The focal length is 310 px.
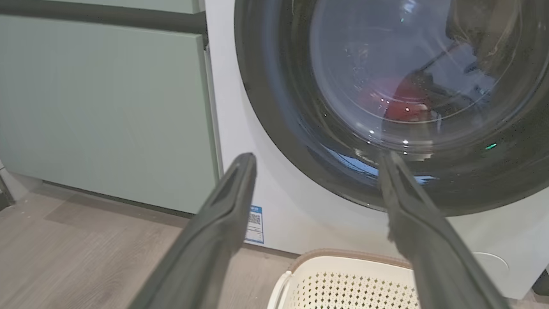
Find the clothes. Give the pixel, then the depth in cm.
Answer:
[401,97], 44.0 cm

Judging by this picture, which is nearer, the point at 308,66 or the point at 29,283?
the point at 308,66

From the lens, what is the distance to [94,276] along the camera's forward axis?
76.6 centimetres

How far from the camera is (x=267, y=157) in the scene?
560mm

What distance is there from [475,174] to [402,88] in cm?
16.0

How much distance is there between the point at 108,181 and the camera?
2.530 ft

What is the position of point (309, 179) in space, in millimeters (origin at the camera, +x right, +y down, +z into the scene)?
(58, 40, 515)

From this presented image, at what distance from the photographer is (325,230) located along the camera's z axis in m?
0.623

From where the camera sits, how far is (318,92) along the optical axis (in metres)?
0.464

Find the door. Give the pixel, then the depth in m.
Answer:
(449, 43), 0.372 m

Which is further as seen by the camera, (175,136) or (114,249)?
(114,249)

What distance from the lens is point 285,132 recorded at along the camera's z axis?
1.578 feet

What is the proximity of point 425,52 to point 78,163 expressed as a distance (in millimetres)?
758

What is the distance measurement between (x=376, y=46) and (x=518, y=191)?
11.07 inches

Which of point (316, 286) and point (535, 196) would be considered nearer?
point (535, 196)

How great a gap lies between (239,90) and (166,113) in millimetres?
160

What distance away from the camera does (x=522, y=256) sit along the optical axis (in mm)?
503

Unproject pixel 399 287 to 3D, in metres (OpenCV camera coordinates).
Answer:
(0.215, 0.231, 0.537)

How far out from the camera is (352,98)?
468mm
